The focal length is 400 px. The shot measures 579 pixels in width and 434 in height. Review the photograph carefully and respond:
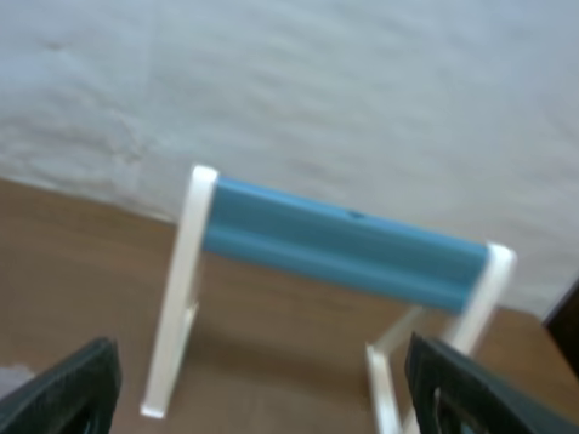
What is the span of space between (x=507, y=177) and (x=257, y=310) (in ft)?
1.467

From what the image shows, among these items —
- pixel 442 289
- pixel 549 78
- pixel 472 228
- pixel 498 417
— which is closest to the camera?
pixel 498 417

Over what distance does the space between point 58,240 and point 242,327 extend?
0.317 metres

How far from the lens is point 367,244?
0.367 m

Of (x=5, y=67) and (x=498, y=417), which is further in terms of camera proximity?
(x=5, y=67)

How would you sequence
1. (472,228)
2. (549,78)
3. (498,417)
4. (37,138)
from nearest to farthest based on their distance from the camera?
(498,417)
(549,78)
(37,138)
(472,228)

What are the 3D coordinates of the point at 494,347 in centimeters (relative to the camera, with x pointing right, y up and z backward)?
(34.2, -21.9, -68.3)

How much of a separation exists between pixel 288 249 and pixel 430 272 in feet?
0.443

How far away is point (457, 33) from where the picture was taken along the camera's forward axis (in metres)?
0.543

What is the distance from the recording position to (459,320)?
15.66 inches

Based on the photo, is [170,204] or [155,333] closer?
[155,333]

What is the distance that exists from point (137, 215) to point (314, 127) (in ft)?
1.133

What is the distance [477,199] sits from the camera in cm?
67.4

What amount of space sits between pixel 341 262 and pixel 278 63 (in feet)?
1.093

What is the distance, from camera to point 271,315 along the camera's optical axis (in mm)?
600

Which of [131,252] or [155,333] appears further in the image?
[131,252]

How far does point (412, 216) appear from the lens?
69.5 cm

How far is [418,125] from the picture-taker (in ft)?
2.004

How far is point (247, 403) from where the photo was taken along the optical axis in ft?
1.574

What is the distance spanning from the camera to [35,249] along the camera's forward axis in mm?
569

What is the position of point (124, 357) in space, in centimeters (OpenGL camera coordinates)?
(-20.5, -17.4, -47.8)

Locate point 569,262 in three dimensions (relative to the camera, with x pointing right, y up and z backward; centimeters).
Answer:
(49.8, -8.1, -73.5)

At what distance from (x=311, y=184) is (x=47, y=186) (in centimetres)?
46.3
